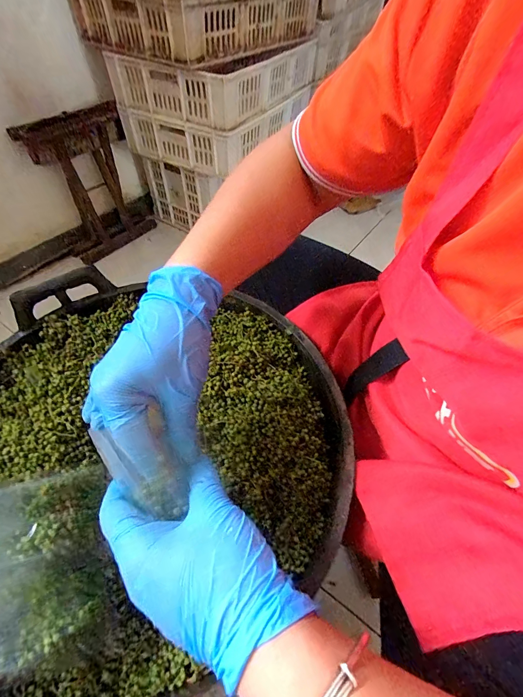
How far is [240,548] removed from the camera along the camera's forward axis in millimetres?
179

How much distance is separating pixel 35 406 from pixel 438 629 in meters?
0.439

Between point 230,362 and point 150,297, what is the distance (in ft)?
0.584

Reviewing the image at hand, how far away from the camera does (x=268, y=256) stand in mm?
319

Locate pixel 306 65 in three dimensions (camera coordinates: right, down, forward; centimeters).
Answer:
(14.5, -91.5, 105.5)

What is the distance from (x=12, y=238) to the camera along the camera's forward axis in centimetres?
103.3

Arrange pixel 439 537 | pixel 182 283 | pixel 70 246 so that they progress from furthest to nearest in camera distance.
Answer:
pixel 70 246, pixel 439 537, pixel 182 283

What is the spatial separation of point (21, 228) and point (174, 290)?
1.119 meters

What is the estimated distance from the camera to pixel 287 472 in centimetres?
36.1

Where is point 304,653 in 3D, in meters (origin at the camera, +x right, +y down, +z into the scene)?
(0.020, 0.140, 0.150)

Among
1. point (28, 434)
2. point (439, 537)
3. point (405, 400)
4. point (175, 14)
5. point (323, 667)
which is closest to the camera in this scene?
point (323, 667)

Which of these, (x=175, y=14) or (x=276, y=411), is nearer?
(x=276, y=411)

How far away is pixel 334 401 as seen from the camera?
0.395 meters

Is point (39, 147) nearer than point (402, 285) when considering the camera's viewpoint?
No

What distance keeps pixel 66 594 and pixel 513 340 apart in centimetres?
38.5

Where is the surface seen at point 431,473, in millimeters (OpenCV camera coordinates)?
(157, 115, 300)

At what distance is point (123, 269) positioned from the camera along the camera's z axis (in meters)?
1.173

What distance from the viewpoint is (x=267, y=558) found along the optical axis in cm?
17.9

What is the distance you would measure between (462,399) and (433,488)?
0.440 ft

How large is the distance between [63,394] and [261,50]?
1042mm

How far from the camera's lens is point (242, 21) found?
31.56 inches

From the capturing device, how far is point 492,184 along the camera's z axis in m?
0.178

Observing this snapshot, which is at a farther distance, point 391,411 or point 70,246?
point 70,246
